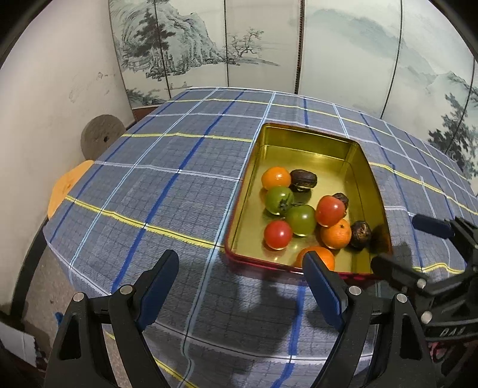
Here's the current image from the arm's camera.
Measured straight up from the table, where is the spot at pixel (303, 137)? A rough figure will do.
0.03 meters
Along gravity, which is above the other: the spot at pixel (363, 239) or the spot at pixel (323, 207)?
the spot at pixel (323, 207)
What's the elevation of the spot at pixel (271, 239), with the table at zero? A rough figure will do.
0.02 meters
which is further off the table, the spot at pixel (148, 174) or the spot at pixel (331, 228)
the spot at pixel (331, 228)
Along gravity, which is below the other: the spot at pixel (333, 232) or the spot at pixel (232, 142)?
the spot at pixel (232, 142)
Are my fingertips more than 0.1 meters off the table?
no
